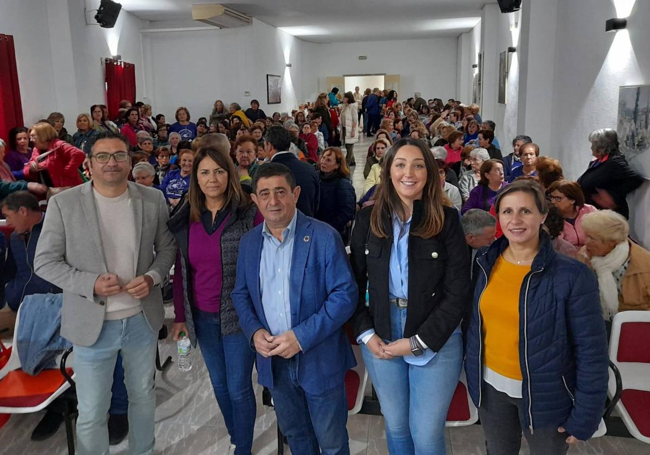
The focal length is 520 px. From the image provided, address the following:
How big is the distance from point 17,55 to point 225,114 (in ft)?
16.9

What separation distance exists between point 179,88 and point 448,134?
8840mm

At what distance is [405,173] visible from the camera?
1866 mm

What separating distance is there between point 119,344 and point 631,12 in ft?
16.2

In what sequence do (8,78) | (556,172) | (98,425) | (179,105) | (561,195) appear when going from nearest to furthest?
(98,425), (561,195), (556,172), (8,78), (179,105)

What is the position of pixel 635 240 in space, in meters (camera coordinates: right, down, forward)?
(2.65, 0.11, 4.42)

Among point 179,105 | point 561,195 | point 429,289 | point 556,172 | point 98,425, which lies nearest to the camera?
point 429,289

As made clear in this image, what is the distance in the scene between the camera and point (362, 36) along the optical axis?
19.1m

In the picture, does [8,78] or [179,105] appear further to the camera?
[179,105]

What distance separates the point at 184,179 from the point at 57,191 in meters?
1.35

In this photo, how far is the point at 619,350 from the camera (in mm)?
2424

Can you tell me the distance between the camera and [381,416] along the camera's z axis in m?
2.93

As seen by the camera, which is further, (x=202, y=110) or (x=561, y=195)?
(x=202, y=110)

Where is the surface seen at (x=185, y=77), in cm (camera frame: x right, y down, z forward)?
(-363, -391, 1353)

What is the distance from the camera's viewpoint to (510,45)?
31.2ft

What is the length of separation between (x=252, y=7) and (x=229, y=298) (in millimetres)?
11058

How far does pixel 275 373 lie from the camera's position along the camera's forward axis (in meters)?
2.08

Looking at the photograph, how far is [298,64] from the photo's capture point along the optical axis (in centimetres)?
1897

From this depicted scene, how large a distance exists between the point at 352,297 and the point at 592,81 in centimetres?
494

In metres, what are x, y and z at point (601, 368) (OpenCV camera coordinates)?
(0.90, 0.46, 1.68)

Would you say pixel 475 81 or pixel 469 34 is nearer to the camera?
pixel 475 81

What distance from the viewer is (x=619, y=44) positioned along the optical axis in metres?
4.84

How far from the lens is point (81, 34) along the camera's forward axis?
347 inches
